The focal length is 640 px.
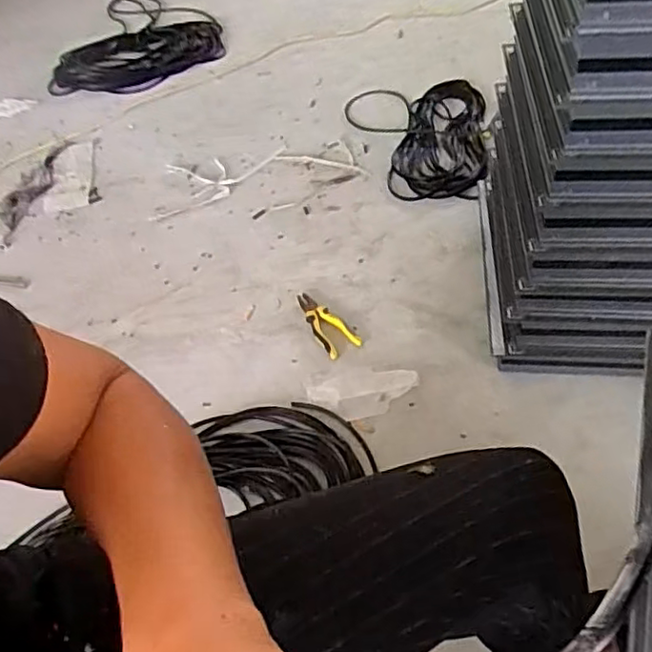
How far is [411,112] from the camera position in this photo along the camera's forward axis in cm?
175.7

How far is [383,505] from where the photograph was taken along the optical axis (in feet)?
1.578

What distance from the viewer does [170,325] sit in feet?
4.406

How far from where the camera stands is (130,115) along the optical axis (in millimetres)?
1844

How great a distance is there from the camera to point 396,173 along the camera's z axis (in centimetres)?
157.0

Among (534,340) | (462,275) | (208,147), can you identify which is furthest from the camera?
(208,147)

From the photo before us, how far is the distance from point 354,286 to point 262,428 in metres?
0.411

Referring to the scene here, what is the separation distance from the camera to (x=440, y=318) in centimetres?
130.5

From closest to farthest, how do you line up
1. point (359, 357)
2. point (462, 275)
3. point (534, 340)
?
point (534, 340) → point (359, 357) → point (462, 275)

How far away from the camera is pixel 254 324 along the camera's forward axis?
130.7 cm

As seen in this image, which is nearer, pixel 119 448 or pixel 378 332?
pixel 119 448

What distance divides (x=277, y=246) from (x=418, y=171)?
0.404m

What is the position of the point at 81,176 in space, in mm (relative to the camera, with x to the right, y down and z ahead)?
(-622, -380, 1625)

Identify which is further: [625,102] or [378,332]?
[378,332]

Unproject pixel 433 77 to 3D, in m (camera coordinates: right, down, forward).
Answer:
(0.329, -0.762, 1.959)

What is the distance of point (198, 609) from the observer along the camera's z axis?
0.766 ft

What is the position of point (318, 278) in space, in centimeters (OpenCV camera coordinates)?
(-1.6, -10.3, 139.6)

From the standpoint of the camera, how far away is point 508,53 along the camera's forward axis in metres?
1.207

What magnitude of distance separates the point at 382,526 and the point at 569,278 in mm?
677

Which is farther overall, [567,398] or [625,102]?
[567,398]

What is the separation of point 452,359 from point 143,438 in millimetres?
959

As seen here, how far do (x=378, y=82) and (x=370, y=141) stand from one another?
0.379 metres

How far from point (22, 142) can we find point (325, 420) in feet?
4.206
